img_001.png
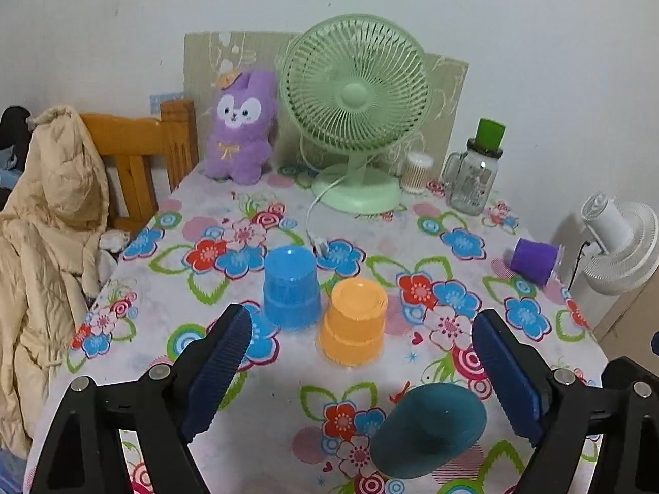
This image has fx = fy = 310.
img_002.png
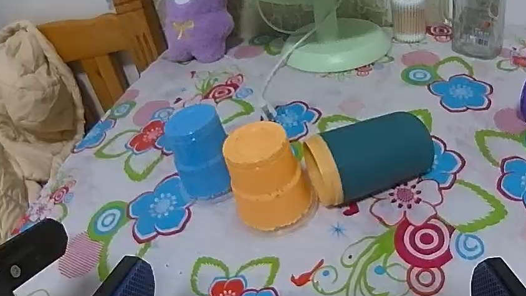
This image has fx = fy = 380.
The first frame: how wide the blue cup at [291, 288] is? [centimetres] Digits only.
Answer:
5.8
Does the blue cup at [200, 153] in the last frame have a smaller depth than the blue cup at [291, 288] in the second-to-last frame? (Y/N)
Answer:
N.
